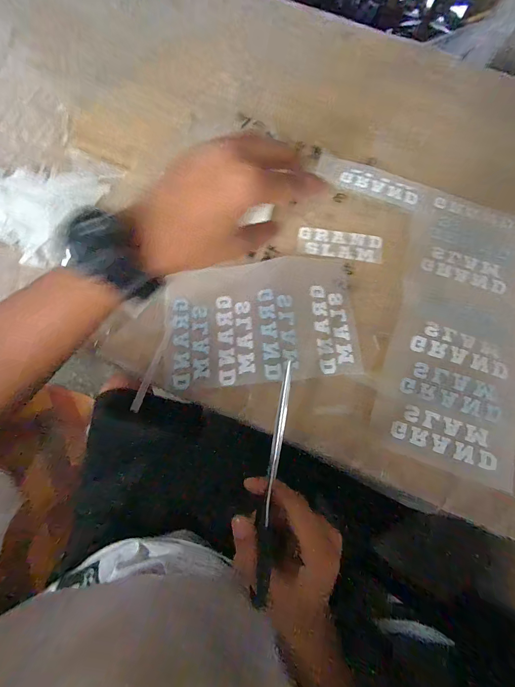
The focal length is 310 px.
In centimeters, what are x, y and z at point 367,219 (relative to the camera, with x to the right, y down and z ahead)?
(12.0, -13.5, 34.0)

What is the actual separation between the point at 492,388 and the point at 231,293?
0.255m

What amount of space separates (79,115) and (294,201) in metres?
0.277

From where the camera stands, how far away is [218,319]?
0.299 metres

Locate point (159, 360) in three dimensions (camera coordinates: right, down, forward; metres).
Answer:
(-0.090, 0.016, 0.284)

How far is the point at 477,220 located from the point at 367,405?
0.246 m

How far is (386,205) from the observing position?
345mm

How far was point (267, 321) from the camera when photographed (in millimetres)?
292

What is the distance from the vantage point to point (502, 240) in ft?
1.100

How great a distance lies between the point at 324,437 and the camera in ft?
0.919

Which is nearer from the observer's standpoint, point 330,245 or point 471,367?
point 471,367

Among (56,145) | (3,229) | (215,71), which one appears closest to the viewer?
(3,229)

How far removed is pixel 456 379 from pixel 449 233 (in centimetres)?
16.4

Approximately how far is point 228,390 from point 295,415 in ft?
0.213

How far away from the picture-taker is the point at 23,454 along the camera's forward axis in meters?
0.248

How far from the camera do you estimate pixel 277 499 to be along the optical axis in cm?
23.7

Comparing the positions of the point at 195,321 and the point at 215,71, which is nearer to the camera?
the point at 195,321

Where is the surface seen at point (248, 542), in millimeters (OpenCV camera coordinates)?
(-7, 145, 226)

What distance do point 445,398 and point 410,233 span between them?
0.178 meters

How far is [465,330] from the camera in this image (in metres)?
0.297

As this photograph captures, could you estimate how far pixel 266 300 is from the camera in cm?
29.9

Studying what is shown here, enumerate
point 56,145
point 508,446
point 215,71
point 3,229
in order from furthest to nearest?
point 215,71
point 56,145
point 3,229
point 508,446

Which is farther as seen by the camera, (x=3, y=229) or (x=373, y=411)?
(x=3, y=229)
